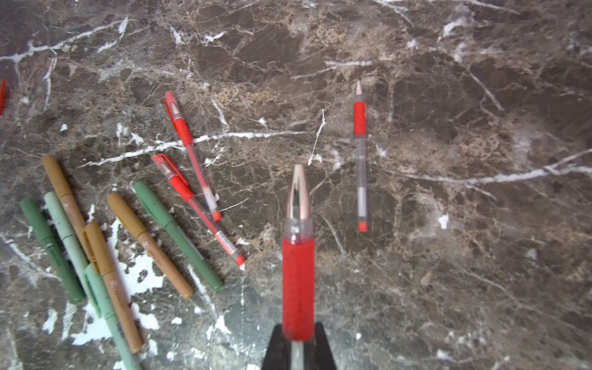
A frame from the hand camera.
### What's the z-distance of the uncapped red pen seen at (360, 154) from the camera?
22.9 cm.

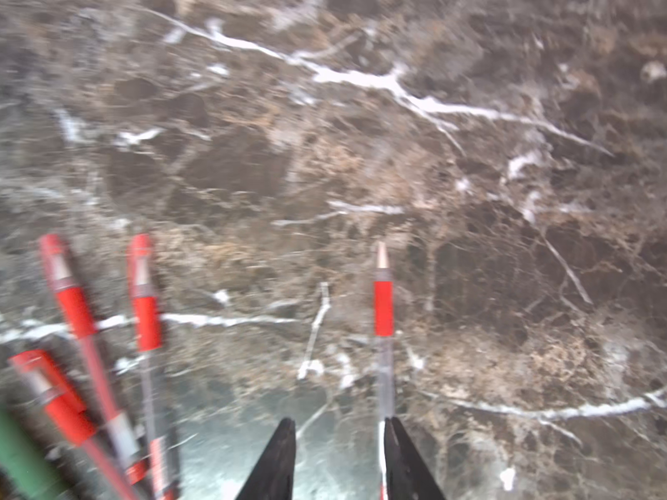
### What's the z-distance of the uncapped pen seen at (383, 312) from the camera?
17.0 cm.

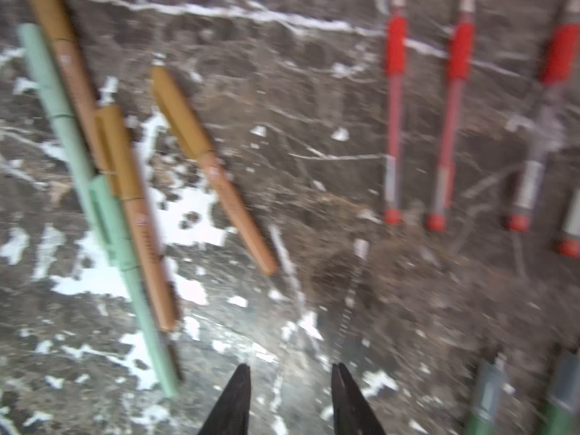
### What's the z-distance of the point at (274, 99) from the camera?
15.7 cm.

